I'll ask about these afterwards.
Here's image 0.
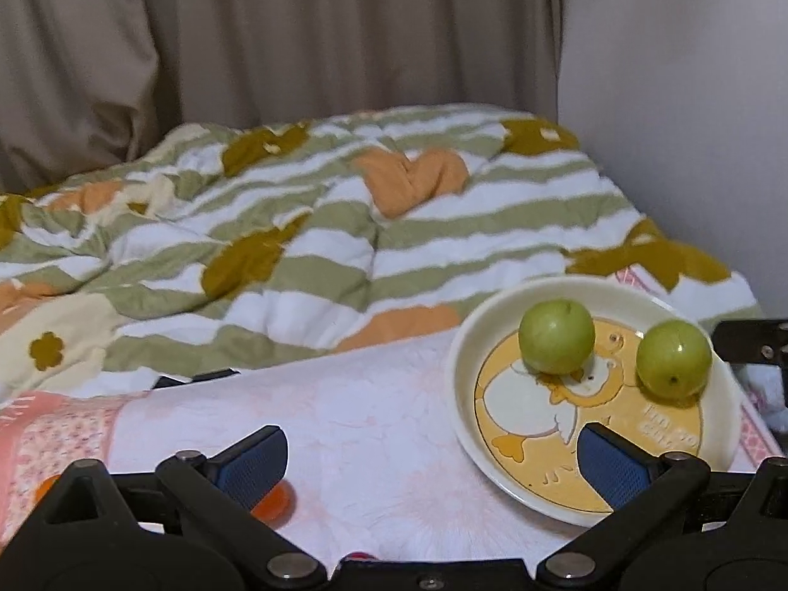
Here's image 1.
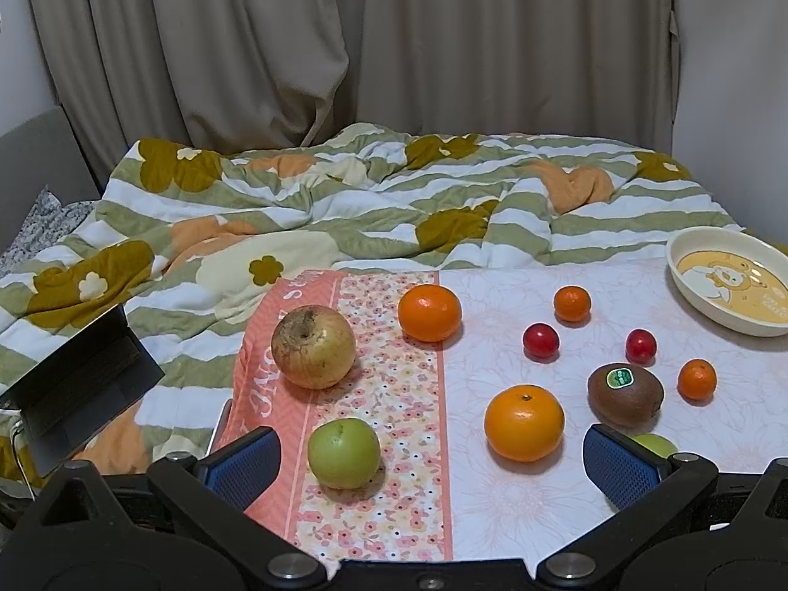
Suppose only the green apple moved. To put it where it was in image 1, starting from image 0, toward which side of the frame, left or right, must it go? Left
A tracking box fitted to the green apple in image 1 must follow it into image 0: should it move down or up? Up
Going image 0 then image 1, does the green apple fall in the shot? Yes
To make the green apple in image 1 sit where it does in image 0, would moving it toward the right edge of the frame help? Yes
